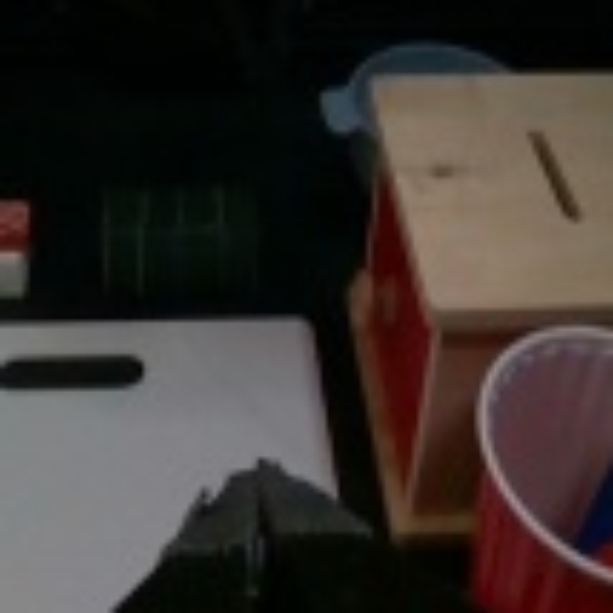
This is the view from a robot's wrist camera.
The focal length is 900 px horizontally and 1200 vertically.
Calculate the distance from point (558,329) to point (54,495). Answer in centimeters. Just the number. 25.0
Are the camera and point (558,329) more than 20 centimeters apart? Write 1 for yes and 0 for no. 1
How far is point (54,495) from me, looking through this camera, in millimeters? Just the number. 448
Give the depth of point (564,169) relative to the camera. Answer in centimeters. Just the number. 46.4
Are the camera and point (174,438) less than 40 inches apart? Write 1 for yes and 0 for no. 1
